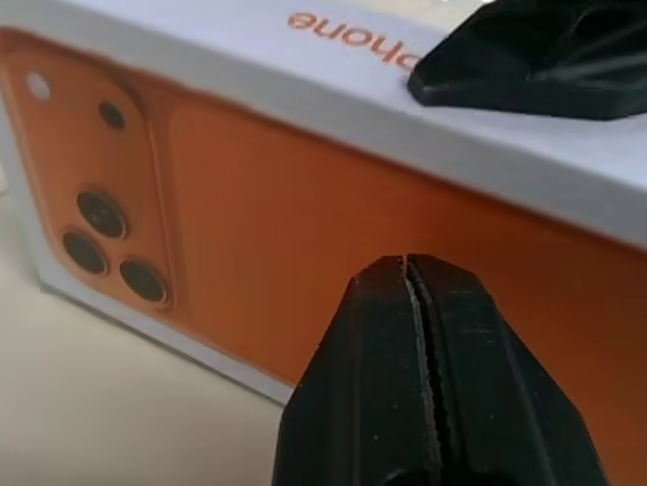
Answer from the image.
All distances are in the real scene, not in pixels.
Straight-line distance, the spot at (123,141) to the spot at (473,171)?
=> 75 mm.
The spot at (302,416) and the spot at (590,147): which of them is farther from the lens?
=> The spot at (590,147).
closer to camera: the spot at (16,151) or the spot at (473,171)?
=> The spot at (473,171).
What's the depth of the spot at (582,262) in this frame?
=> 95 mm.
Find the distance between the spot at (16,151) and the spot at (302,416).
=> 120 mm.
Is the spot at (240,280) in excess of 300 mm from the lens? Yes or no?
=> No.
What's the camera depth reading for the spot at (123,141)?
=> 132 mm.
